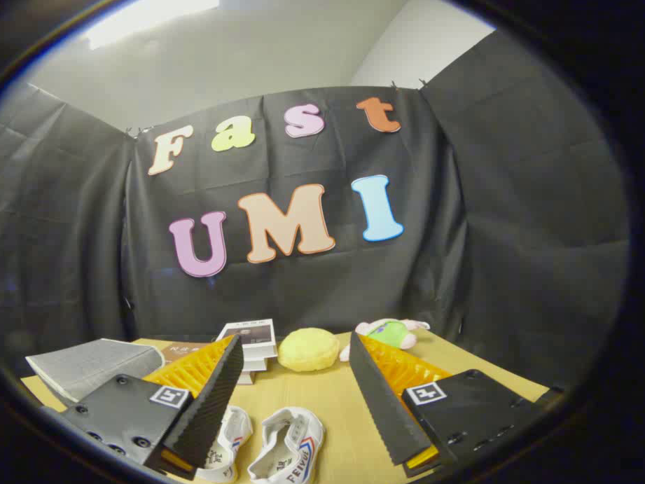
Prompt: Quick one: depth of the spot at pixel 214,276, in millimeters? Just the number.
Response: 929

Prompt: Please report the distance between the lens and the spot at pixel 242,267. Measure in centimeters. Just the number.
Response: 93.4

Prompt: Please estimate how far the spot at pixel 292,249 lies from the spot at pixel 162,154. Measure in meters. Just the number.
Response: 1.027

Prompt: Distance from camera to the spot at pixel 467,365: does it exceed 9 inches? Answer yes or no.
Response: Yes

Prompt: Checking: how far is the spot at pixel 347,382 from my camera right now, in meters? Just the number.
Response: 0.434

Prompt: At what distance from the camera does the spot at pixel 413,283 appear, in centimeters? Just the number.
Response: 89.3

